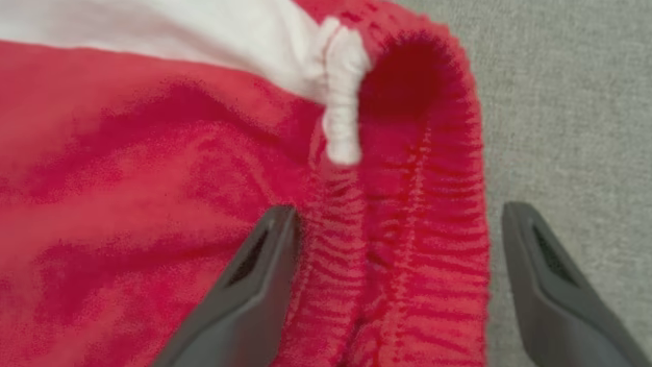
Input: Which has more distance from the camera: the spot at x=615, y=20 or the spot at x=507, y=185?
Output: spot at x=615, y=20
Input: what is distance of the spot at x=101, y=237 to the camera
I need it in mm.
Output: 110
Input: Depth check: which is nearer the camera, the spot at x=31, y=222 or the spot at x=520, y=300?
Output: spot at x=520, y=300
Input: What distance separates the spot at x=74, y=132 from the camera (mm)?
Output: 121
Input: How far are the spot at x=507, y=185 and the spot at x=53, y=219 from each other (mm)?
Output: 103
